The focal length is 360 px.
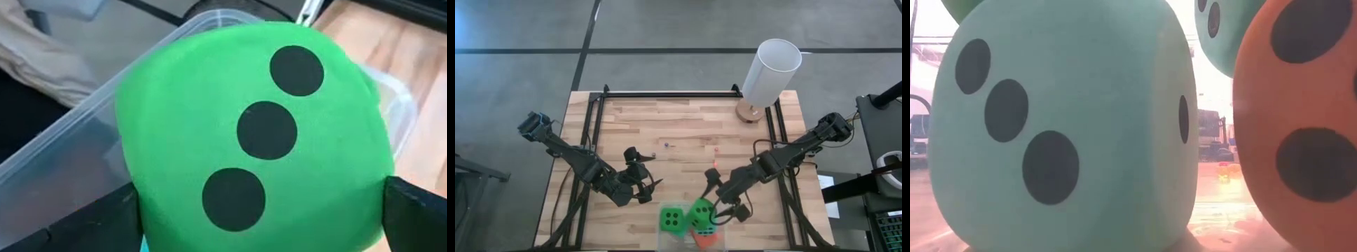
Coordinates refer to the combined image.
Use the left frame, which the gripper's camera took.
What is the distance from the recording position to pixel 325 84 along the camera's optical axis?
108mm

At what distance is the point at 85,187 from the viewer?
26.7 cm

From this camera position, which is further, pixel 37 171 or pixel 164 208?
pixel 37 171

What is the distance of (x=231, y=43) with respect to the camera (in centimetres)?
10.9

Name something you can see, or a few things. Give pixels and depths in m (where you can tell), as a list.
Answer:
- bright green die (255, 173): 0.101 m
- clear plastic bin (37, 180)

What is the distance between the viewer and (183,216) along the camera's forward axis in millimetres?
98

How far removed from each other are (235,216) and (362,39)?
1.606ft

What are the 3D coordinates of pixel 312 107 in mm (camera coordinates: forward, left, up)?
(106, -26, 5)

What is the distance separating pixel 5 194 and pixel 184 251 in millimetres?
168

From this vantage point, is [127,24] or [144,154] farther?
[127,24]

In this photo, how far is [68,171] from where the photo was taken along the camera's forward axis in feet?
0.814

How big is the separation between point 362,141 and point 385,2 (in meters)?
0.534

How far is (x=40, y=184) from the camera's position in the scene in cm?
23.3

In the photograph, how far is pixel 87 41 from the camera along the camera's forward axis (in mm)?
1832

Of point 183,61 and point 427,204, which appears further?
point 183,61

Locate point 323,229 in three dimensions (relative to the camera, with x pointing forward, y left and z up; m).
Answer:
(0.101, -0.028, -0.029)

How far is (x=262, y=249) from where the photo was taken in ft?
0.323

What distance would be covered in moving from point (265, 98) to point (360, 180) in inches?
1.41
